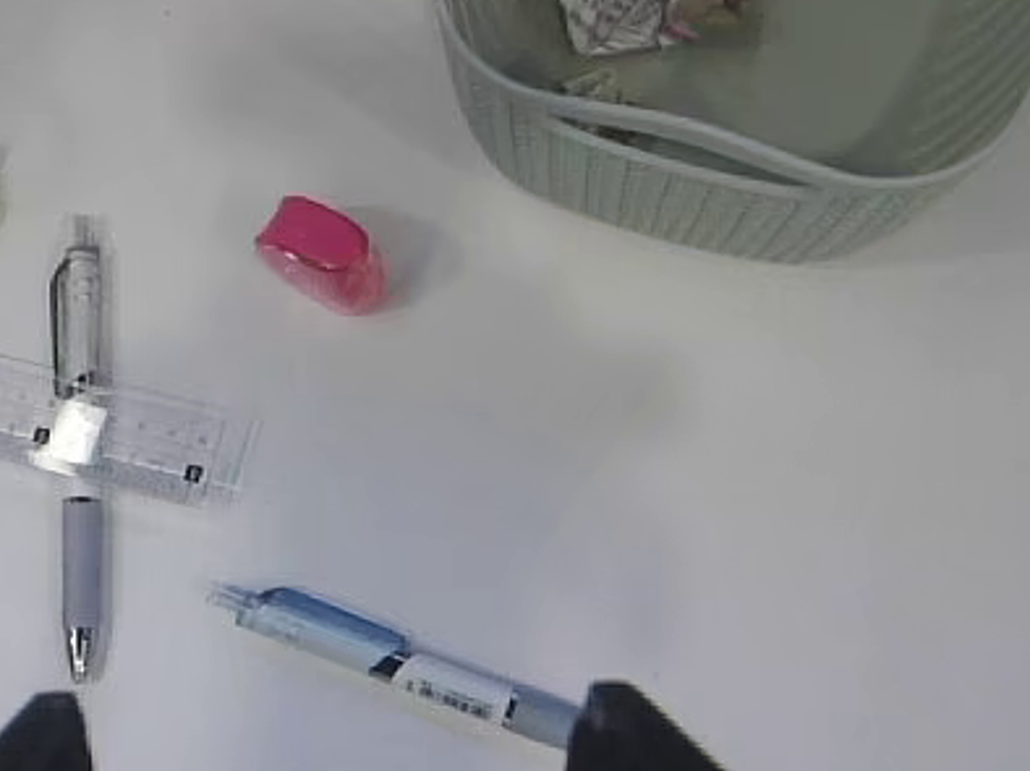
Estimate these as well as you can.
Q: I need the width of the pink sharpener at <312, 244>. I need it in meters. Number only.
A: 0.042
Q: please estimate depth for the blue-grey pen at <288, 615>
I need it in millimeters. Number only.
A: 378
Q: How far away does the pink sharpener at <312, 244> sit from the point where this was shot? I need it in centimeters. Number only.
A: 37.7
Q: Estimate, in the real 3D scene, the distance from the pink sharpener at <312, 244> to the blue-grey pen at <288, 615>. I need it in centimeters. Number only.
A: 11.0
